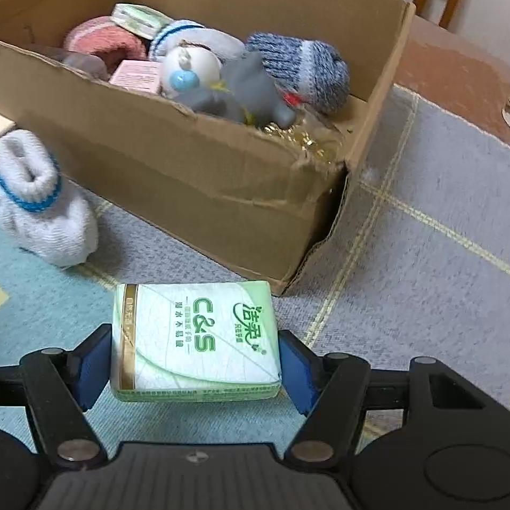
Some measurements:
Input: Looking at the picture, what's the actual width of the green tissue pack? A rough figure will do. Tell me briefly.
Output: Somewhere near 2 inches.
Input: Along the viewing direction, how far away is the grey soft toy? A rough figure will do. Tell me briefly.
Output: About 7 inches from the camera.
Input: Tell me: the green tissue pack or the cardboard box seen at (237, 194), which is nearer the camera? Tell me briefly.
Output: Going with the green tissue pack.
